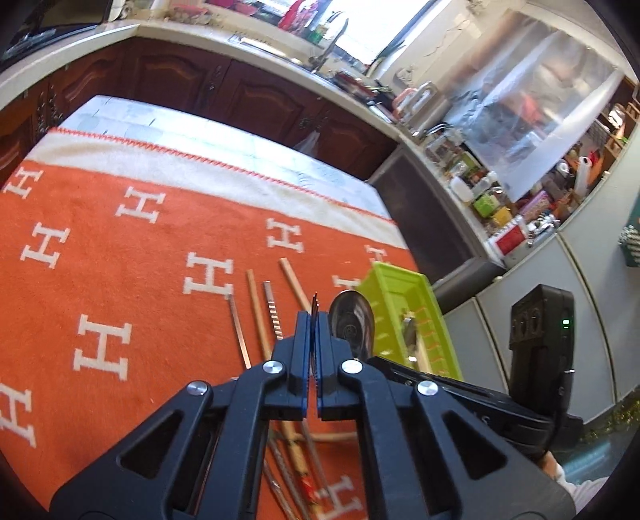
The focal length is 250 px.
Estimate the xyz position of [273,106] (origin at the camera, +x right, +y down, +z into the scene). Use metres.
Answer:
(-0.136, -0.498, 0.732)

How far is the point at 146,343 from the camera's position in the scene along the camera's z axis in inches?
5.71

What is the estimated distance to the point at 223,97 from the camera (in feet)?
2.116

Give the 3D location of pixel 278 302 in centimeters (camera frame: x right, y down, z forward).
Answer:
(-3.4, 5.0, 23.9)

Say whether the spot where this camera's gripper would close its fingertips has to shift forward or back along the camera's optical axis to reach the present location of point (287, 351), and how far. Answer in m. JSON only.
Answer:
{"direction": "back", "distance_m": 0.040}

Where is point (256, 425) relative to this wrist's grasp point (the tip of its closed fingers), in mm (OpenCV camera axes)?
(-15, 12, -78)

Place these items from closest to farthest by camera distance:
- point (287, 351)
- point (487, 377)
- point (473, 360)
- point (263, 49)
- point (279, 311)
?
point (287, 351) < point (279, 311) < point (487, 377) < point (473, 360) < point (263, 49)

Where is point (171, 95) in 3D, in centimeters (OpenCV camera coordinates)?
(-45.0, -49.8, 57.2)

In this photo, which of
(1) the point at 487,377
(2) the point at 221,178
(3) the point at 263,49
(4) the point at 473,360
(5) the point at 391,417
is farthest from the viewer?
(3) the point at 263,49

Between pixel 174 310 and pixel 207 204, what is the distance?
13.4cm

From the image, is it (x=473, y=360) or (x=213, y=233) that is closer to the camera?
(x=213, y=233)

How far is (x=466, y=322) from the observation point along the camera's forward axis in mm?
628

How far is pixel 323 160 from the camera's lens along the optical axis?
3.195 ft

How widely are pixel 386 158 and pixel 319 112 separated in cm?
40.4

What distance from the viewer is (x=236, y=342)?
190 mm

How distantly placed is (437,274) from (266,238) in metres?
0.657

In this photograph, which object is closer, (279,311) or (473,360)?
(279,311)

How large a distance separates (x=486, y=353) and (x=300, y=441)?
659mm

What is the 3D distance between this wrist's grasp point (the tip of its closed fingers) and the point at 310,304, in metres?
0.130

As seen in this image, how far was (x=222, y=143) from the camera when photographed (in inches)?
13.93

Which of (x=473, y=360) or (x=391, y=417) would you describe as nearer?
(x=391, y=417)

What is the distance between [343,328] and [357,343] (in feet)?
0.055

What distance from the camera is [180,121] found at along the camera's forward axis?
330 millimetres

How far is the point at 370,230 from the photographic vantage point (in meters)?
0.438

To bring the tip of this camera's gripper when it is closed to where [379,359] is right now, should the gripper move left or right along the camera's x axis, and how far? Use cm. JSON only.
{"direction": "right", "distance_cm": 5.0}

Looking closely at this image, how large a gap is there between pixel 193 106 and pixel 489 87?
138.8 cm

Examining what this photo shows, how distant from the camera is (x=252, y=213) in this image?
0.292 m
